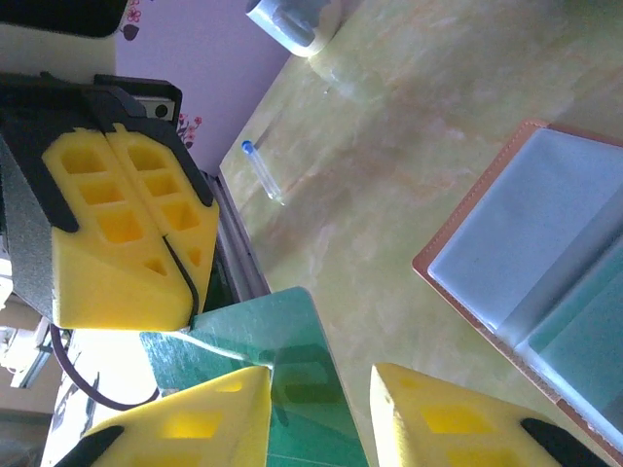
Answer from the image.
how much further back is pixel (568, 18) compared to pixel (597, 442)
Options: 1.7 cm | 8.3 cm | 3.8 cm
8.3 cm

How do pixel (358, 338) and pixel (269, 130) compare, which is closer to the camera?
Options: pixel (358, 338) | pixel (269, 130)
pixel (358, 338)

Checking: how far is pixel (414, 122) from my camera right now?
Options: 9.8 cm | 5.7 cm | 16.8 cm | 28.8 cm
28.8 cm

